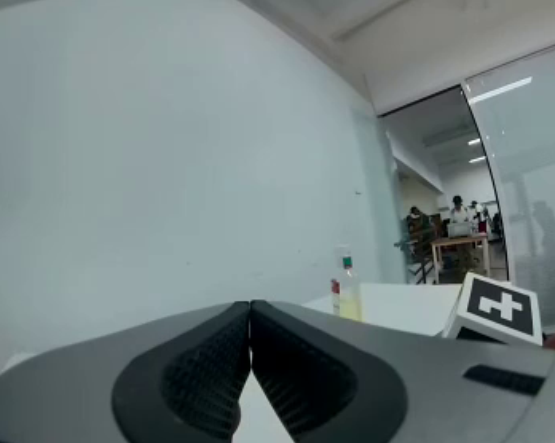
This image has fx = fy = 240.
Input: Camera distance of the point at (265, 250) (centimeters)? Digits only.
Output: 94.3
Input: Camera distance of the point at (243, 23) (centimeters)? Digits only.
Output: 98.6
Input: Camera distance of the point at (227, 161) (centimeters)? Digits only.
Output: 84.3
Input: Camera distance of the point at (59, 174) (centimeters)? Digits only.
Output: 45.2
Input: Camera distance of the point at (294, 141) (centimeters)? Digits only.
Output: 115.7
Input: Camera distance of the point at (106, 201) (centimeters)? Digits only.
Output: 54.0
